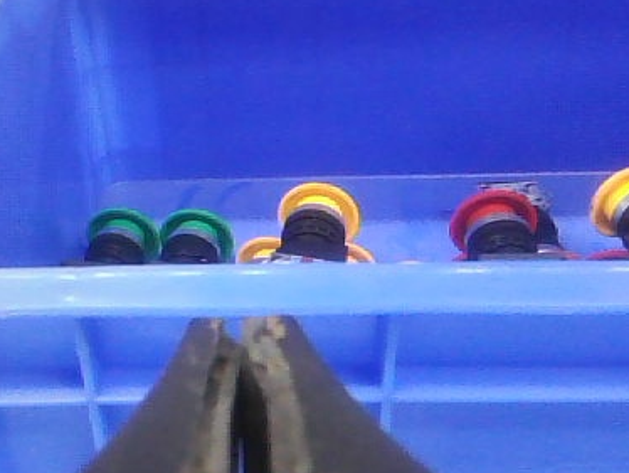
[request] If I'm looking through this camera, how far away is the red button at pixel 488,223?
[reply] about 37.8 centimetres
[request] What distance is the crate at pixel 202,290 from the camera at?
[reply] about 17.4 centimetres
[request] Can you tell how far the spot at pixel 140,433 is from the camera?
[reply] about 9.4 centimetres
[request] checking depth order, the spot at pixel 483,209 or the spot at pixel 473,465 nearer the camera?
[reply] the spot at pixel 473,465
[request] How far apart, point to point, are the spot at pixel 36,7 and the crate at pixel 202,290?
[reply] about 25.8 centimetres
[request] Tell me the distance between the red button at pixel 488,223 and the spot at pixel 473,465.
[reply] about 18.2 centimetres
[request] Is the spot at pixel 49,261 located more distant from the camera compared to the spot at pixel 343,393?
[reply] yes
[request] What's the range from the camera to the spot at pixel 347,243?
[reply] about 39.3 centimetres
